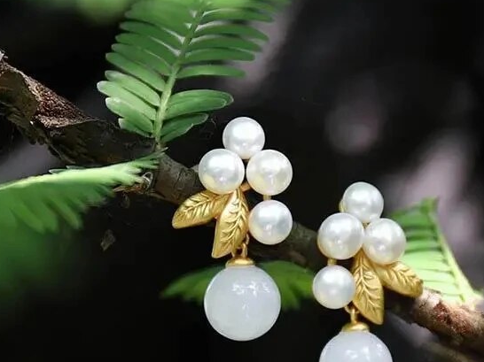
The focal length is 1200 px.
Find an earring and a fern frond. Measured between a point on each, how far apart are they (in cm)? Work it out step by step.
Earring: pixel (236, 225), depth ≈ 14.9 cm
Fern frond: pixel (177, 58), depth ≈ 15.2 cm
Offset in the image plane ≈ 2.3 cm
Depth offset = 15.2 − 14.9 = 0.3 cm
Straight-line distance = √(offset in the image plane² + depth offset²) = √(2.3² + 0.3²) = 2.3 cm
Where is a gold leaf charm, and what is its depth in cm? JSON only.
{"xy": [368, 288], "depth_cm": 15.6}
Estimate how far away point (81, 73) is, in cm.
23.2
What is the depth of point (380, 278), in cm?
15.7
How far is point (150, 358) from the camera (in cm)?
23.1
